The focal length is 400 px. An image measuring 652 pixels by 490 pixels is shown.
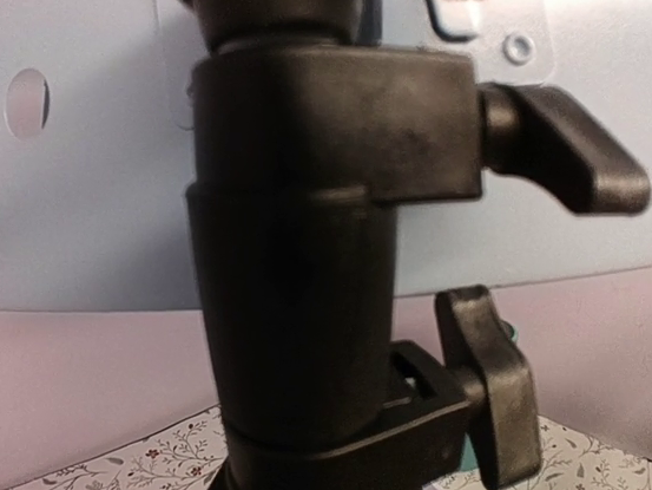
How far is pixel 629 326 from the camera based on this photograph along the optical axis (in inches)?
19.47

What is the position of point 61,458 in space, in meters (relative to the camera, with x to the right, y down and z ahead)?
(-0.377, 0.310, 0.437)

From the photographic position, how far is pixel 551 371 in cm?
60.2

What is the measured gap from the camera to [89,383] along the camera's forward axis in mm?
460

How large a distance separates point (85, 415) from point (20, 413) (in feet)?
0.315

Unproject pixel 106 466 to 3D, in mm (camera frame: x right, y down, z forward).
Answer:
(-308, 316, 453)

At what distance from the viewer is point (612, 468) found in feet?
1.449

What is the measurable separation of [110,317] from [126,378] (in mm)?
100

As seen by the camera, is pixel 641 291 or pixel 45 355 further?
pixel 641 291

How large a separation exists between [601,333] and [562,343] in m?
0.071

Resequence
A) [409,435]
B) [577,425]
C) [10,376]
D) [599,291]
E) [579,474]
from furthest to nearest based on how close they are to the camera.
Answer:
[577,425]
[599,291]
[579,474]
[10,376]
[409,435]

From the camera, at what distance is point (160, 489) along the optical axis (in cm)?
43.6

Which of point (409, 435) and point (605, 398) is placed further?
point (605, 398)

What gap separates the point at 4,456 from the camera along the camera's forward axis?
36.9 centimetres

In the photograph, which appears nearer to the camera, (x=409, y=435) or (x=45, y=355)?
(x=409, y=435)

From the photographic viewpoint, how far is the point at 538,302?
60.3 cm

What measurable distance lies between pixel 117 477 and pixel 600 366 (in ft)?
2.467

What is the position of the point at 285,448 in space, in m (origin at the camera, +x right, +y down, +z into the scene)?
(-0.006, 0.029, 0.052)

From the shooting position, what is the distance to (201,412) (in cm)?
59.4

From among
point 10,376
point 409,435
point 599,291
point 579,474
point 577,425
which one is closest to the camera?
point 409,435

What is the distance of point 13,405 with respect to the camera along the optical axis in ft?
1.245

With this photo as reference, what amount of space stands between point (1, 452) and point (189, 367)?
0.320m

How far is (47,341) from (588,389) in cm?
81.4
